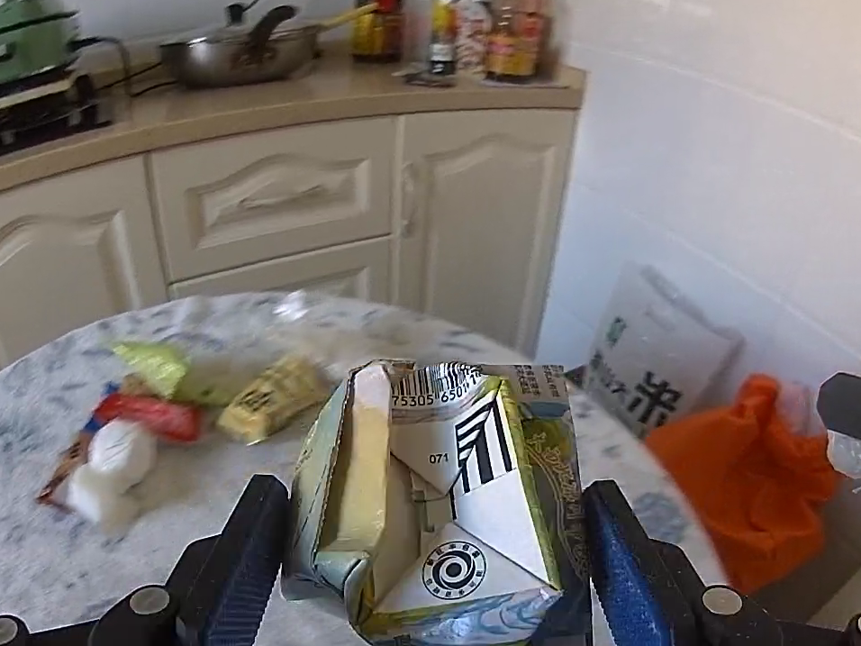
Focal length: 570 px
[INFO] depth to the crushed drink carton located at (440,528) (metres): 0.095
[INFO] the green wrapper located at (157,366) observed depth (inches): 12.6
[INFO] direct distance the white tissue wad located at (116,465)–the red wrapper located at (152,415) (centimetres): 5.1
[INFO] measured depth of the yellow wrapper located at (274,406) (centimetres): 33.5
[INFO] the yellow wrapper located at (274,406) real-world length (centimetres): 7.4
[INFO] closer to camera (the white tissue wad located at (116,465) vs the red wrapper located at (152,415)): white tissue wad
